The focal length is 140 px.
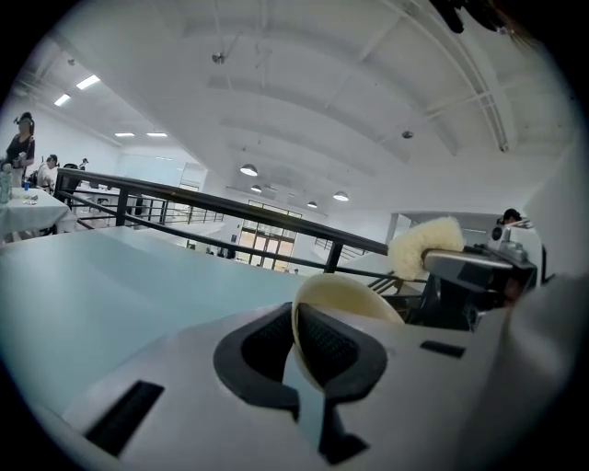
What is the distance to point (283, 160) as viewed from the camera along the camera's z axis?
506.1 centimetres

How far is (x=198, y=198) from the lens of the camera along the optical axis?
2.032 ft

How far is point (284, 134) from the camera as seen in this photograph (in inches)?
148.60

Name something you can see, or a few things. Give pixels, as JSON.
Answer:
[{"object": "bowl", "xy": [345, 299]}]

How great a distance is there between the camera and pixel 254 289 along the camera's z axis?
0.44m

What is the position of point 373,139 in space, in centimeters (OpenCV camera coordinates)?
(211.2, -255.6, 296.4)

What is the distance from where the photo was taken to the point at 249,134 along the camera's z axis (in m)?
3.91

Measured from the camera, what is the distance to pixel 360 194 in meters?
5.57

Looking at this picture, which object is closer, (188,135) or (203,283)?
(203,283)

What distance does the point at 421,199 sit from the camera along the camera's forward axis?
284.7cm

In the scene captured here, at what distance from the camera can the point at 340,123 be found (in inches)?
111.26

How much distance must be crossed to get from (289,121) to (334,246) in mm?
3994

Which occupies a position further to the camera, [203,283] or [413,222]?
[413,222]

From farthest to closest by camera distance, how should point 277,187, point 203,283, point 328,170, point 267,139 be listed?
point 277,187
point 328,170
point 267,139
point 203,283

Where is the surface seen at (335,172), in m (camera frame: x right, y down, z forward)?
(1.644, -2.475, 5.053)

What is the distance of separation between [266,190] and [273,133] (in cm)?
310.6

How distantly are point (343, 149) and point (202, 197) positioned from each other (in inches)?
176.73

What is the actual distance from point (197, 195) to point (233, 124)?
15.035 ft
